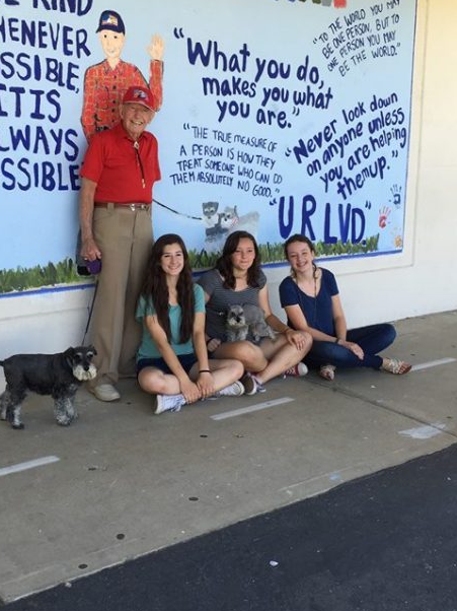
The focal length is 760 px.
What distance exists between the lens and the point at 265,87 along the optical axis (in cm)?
570

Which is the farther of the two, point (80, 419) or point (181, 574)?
point (80, 419)

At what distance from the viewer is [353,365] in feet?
17.5

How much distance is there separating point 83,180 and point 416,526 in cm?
278

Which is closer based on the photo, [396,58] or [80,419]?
[80,419]

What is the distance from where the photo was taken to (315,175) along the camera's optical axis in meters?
6.17

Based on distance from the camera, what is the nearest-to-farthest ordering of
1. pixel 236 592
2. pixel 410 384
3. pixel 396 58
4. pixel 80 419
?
pixel 236 592 < pixel 80 419 < pixel 410 384 < pixel 396 58

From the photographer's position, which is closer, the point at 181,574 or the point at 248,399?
the point at 181,574

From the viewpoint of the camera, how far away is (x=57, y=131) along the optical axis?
473 cm

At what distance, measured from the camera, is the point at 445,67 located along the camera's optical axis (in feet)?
22.7

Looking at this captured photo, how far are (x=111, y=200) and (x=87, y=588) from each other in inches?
104

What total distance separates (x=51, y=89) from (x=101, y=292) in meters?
1.31

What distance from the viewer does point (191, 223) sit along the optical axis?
5.49 meters

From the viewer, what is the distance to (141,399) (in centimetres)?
482

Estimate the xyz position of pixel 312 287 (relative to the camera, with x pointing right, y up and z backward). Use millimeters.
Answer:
(594, 127, -5458)

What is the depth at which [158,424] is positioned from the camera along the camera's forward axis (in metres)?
4.40

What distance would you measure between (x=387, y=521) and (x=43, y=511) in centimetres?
152

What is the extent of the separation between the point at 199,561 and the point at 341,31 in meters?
4.53

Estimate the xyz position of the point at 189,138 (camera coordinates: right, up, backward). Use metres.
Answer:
(-0.27, 1.18, -5.36)

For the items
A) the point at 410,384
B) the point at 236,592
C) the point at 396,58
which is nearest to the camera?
the point at 236,592

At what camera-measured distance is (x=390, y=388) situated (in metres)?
5.17

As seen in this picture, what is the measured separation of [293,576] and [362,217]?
4103 mm

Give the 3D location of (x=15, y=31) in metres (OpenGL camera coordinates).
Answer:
(-1.26, 1.62, -4.44)
